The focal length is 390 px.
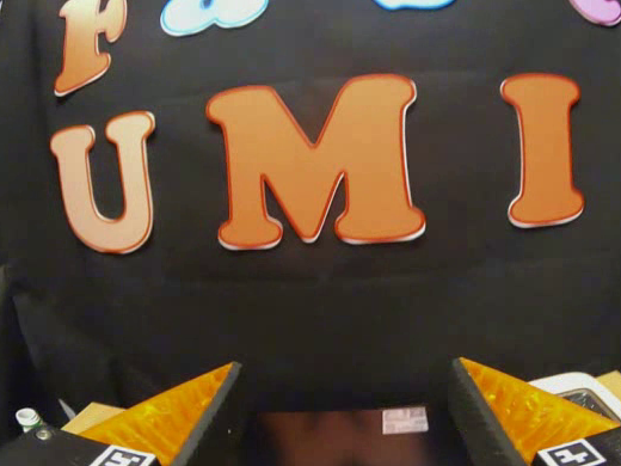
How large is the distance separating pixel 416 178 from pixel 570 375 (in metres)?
0.419

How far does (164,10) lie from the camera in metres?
0.604

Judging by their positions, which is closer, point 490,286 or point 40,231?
point 490,286

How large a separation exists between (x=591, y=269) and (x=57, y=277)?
1.131 metres

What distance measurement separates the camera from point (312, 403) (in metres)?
0.709

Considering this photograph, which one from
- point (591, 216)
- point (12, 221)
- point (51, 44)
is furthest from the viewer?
point (12, 221)

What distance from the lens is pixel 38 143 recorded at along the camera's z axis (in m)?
0.716

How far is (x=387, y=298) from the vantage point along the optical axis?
65.0cm

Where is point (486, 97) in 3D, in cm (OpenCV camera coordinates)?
(28.8, -25.5, 56.2)

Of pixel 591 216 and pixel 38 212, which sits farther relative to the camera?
pixel 38 212

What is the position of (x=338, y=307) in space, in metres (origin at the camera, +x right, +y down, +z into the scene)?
(0.047, 0.149, 0.666)

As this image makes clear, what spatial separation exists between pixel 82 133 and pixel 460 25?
0.763 metres

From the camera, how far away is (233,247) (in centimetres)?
67.0

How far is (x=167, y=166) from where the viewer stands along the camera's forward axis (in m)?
0.663

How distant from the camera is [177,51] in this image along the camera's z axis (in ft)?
2.029

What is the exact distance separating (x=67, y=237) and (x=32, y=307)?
291 millimetres

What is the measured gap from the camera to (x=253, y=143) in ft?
2.052

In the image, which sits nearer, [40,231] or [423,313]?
[423,313]

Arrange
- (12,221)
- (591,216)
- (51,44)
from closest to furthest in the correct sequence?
(591,216) → (51,44) → (12,221)

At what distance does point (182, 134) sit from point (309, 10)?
335 mm

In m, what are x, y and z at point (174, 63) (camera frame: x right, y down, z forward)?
(-0.256, -0.347, 0.623)

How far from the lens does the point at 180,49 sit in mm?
617

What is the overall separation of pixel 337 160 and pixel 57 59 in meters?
0.701
